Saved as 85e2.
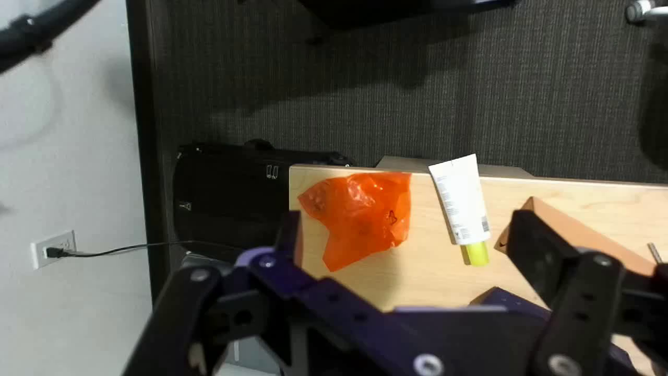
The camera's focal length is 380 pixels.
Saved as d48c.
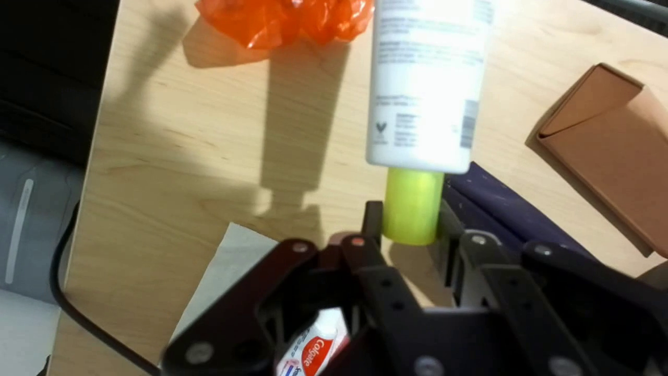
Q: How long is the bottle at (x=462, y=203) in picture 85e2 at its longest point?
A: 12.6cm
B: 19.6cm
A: A
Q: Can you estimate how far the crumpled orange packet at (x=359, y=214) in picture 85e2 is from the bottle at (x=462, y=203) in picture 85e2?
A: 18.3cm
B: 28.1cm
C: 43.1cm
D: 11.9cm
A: D
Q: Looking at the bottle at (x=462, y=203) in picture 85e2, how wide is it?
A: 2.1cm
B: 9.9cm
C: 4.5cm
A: C
